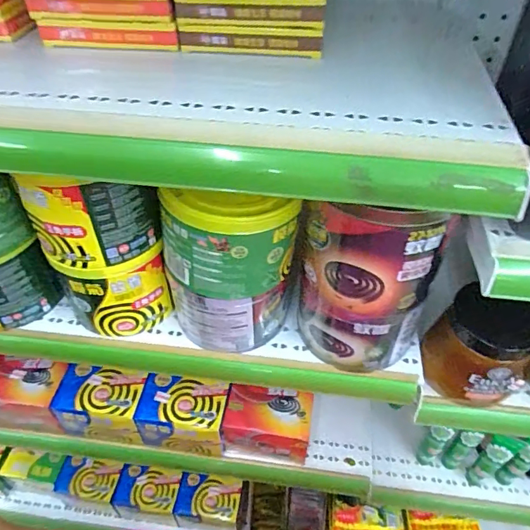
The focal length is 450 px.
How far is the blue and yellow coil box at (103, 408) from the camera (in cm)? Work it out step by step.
Edges: (52, 398), (136, 409)
Physical size ≈ 13.9 cm
Apparent size = sqrt((136 - 52)^2 + (409 - 398)^2) = 85 px
Depth = focal length * physical size / apparent size = 450 * 13.9 / 85 = 73.6 cm
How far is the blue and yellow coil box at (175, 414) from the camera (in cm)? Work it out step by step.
Edges: (136, 408), (222, 419)
Physical size ≈ 13.9 cm
Apparent size = sqrt((222 - 136)^2 + (419 - 408)^2) = 87 px
Depth = focal length * physical size / apparent size = 450 * 13.9 / 87 = 71.9 cm
